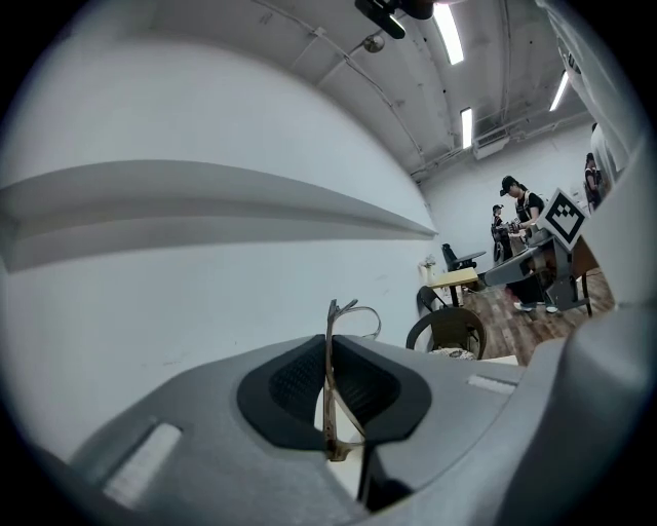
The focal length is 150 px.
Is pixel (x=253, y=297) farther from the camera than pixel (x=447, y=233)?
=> no
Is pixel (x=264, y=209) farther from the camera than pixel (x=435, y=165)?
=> no
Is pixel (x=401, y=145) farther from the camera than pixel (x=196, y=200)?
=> yes
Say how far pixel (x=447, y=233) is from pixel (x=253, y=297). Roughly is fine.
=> about 4.96 m
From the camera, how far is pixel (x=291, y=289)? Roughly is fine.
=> about 0.54 m
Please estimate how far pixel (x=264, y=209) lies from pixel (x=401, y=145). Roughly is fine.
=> about 3.22 m
